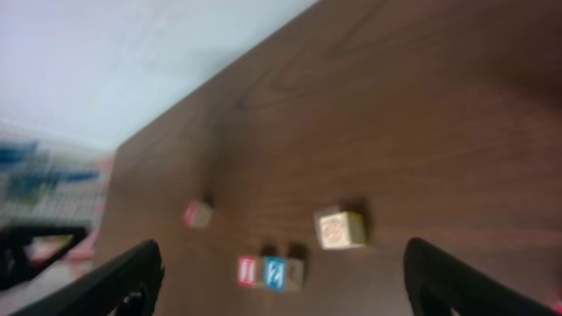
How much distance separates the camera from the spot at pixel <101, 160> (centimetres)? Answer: 112.5 cm
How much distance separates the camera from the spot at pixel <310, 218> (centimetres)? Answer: 32.5 cm
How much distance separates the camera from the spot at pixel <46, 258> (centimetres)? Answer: 31.2 cm
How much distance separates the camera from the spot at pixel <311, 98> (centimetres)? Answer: 37.1 cm
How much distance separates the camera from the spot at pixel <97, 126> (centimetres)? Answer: 86.2 cm
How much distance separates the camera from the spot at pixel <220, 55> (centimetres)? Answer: 55.0 cm
